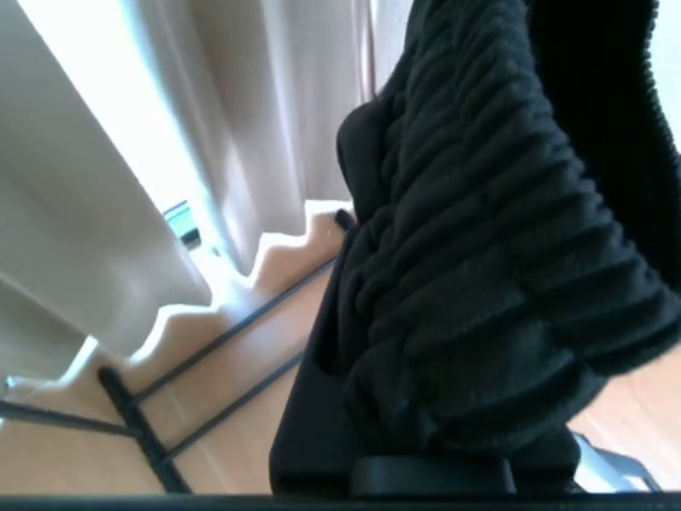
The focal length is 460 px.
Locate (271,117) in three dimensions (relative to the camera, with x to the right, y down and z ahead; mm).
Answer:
(-126, -254, 859)

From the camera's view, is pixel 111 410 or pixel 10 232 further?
pixel 111 410

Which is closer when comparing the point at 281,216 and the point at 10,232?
the point at 10,232

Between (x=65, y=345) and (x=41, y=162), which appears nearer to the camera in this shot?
(x=41, y=162)

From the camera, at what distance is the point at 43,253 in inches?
30.71

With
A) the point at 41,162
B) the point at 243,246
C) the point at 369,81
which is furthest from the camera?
the point at 243,246

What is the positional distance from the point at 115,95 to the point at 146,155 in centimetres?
13.1

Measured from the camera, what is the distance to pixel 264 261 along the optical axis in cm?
136.7

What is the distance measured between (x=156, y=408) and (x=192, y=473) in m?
0.186

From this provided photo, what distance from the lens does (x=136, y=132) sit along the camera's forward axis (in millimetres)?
695

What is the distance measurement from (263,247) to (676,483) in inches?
49.29

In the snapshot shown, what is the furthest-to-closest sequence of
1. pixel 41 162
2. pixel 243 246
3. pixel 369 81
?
pixel 243 246
pixel 369 81
pixel 41 162

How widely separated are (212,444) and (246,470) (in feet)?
0.346

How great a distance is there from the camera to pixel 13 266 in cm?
72.9

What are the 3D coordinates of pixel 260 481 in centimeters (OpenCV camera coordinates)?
(-19.2, 54.2, 112.3)

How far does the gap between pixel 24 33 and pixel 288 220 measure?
0.799 m

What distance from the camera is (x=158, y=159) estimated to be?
0.761m

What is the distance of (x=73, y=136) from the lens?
2.115ft

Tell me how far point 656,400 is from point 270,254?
1.145 meters

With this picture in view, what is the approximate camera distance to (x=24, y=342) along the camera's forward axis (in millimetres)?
988

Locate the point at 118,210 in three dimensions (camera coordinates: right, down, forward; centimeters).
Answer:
(-38.1, -7.7, 81.7)

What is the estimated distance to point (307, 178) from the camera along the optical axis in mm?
1274

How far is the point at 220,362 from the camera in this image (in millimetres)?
1244
